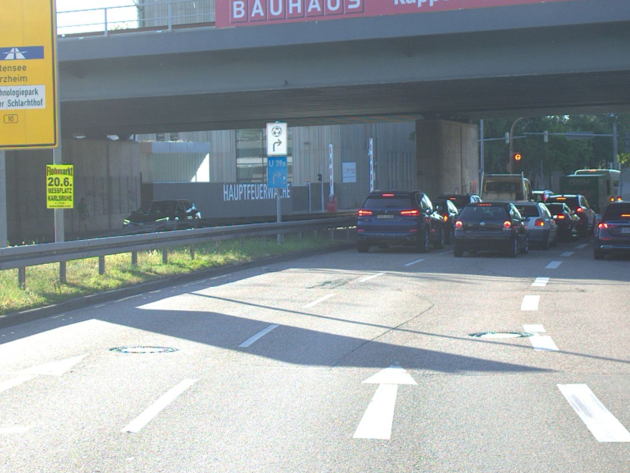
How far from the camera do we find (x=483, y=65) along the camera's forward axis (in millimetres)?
43081

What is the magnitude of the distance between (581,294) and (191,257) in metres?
8.94

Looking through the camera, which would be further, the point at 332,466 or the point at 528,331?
the point at 528,331

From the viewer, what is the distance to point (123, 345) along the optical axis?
51.1 feet

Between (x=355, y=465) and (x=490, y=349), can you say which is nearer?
(x=355, y=465)

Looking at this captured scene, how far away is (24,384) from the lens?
1202 centimetres

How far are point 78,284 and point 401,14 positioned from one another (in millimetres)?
21933

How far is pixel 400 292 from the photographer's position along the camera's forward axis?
24.5 metres

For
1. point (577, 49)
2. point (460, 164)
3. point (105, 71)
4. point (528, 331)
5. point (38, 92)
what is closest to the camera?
point (528, 331)

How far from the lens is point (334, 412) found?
10697 millimetres

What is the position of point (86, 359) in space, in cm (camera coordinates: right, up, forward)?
(-225, -120, 1407)

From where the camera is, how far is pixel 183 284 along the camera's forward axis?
25592 millimetres

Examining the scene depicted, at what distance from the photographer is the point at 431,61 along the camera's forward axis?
43.8 meters

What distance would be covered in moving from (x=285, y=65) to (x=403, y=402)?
35376mm

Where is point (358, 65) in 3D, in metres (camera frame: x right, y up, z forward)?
(1.36, 5.30, 44.84)

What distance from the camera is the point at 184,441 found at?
365 inches

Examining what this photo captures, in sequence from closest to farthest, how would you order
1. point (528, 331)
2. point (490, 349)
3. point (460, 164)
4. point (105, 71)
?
point (490, 349), point (528, 331), point (105, 71), point (460, 164)

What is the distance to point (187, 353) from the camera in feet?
48.3

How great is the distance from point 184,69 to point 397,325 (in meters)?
30.4

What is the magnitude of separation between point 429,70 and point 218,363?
1219 inches

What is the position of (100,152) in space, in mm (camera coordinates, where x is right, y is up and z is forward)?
(-11072, 4287, 74013)

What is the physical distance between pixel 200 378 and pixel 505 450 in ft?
13.1

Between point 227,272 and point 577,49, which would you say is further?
point 577,49
